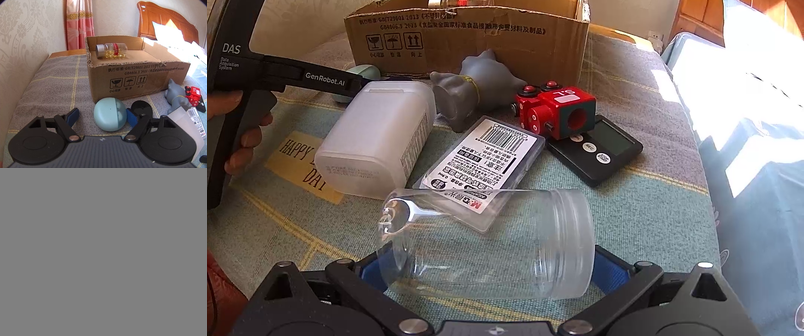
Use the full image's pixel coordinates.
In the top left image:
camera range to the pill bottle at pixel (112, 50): 10.6 in
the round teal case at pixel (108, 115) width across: 1.9 in
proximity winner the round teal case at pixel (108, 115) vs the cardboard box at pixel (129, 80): The round teal case
